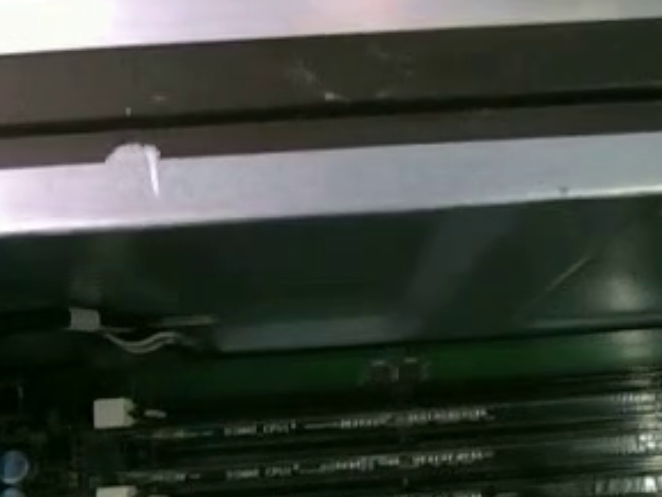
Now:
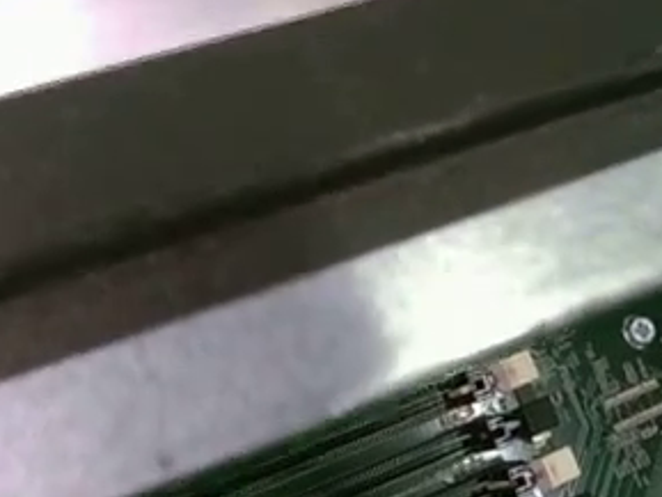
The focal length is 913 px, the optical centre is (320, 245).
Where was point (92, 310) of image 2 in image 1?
[547, 120]
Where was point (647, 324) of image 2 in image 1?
out of view
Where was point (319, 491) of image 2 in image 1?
[541, 420]
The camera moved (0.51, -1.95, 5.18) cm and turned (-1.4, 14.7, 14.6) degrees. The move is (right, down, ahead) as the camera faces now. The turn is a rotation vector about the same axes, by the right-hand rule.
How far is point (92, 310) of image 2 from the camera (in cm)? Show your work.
Same point in image 1: (547, 120)
Lens distortion: small
Without the rotation = (547, 120) rotated by (1.4, -14.7, -14.6) degrees = (271, 78)
Parallax in y = 78 - 310 = -232 px
Pixels from centre = 78 - 245 = -167 px
Depth = (focal length * move down - pixels from centre * move ahead) / parallax = (913 * (-1.95) - (-167) * 5.18) / (-232) = (-1780.35 - (-865.06)) / (-232) = -915.29 / (-232) = 3.9 cm
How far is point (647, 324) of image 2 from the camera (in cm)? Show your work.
Same point in image 1: out of view, so can't triangulate
Depth ≈ 20.9 cm
